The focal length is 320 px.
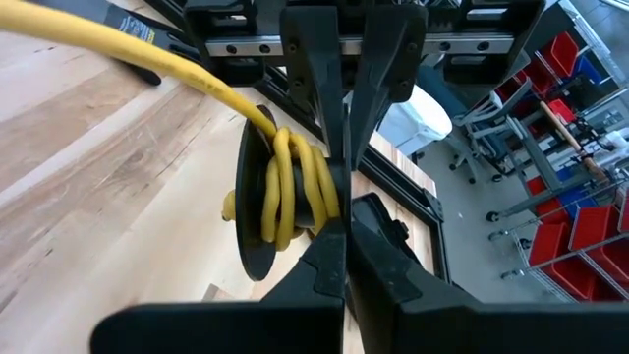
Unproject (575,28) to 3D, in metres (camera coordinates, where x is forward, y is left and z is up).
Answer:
(3.995, -3.273, 1.903)

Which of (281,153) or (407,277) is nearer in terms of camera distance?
(407,277)

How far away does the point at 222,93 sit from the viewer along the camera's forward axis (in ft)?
0.317

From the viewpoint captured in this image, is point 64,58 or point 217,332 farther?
point 64,58

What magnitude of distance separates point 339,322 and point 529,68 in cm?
465.3

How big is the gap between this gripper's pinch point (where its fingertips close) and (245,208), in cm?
3.6

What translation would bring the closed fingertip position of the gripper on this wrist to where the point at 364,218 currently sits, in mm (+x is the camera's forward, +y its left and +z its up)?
(397, -65, -45)

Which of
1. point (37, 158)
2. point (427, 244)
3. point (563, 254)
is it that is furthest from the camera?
point (563, 254)

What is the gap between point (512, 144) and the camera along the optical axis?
11.404ft

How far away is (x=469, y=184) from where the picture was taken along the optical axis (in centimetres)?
337.3

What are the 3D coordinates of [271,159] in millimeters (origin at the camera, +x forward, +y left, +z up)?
(122, 17, 7)

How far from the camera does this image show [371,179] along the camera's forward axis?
602 millimetres

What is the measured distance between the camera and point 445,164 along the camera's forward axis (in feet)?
10.709

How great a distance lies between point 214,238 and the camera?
0.335 meters

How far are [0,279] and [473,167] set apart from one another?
12.407 ft

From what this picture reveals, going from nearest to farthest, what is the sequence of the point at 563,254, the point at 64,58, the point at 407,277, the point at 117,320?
the point at 117,320, the point at 407,277, the point at 64,58, the point at 563,254

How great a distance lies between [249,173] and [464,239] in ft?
9.193

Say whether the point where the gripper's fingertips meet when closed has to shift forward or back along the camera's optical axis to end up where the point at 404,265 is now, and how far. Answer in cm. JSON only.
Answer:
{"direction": "back", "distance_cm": 3.7}

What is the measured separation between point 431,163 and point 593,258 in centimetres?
139.8

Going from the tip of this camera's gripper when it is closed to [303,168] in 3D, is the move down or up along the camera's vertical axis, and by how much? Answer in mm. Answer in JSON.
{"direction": "up", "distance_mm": 22}

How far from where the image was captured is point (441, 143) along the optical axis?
354.3 cm

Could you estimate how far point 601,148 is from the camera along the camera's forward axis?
2613mm

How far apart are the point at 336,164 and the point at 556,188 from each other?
346.3 cm

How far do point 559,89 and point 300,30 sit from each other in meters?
4.540

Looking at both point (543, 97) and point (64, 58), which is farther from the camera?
point (543, 97)

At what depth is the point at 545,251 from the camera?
2564 mm

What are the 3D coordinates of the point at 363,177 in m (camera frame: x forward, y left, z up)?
(0.593, -0.087, 0.002)
